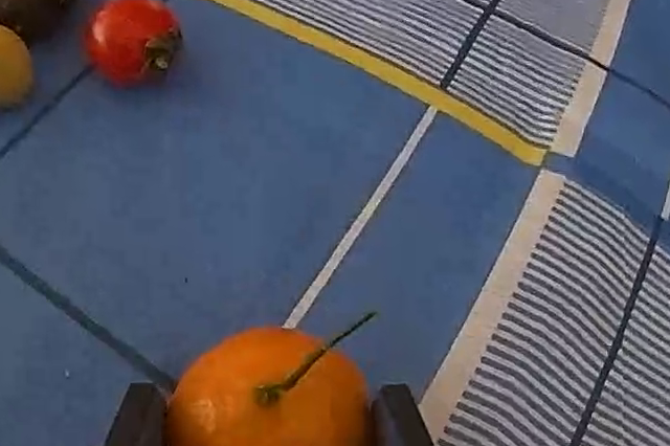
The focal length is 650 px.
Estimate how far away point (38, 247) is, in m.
0.16
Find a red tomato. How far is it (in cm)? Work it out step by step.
Location: (132, 39)
Endpoints: (86, 52), (178, 24)
Size in pixels = sqrt((178 - 86)**2 + (52 - 24)**2) = 96 px
Real size ~ 2.7 cm
Distance = focal length * real size / size in pixels = 650 * 2.7 / 96 = 18.3 cm
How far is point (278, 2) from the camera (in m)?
0.20
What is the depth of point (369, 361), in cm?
14.6
